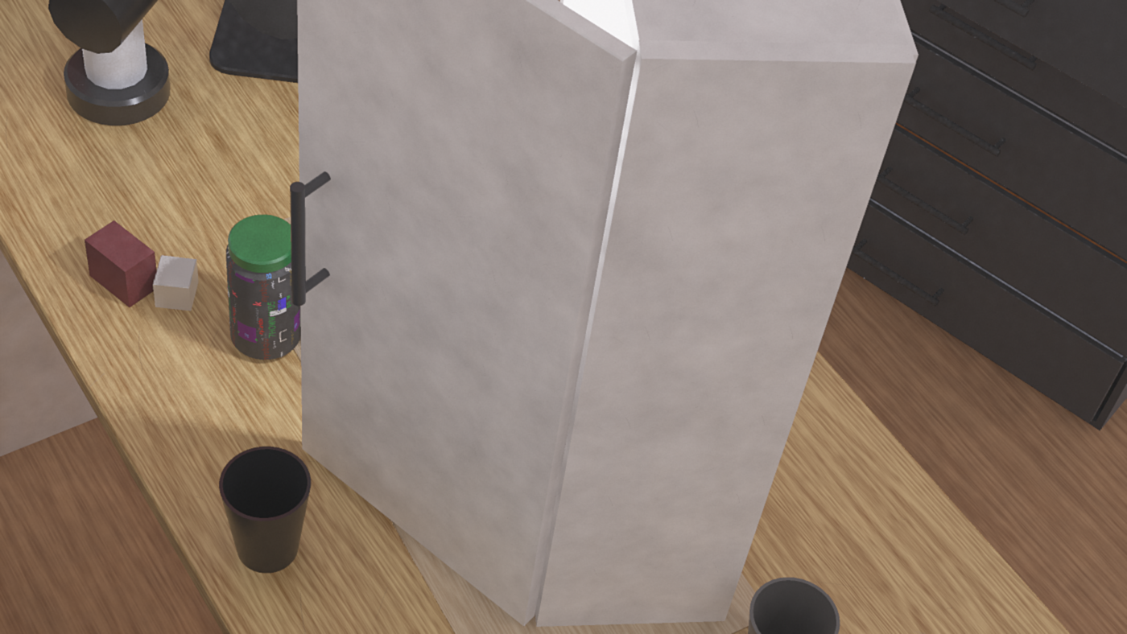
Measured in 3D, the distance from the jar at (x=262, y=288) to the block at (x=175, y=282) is 0.13 m.
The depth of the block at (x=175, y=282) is 1.66 m.
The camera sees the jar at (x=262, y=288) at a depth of 1.57 m.
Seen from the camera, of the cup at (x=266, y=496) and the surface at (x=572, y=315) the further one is the cup at (x=266, y=496).
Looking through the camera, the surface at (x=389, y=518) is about 1.55 m away.
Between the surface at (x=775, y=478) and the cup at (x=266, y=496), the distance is 0.47 m.
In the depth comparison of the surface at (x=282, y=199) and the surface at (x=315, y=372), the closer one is the surface at (x=315, y=372).
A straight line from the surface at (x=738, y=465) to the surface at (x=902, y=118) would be 1.40 m long.
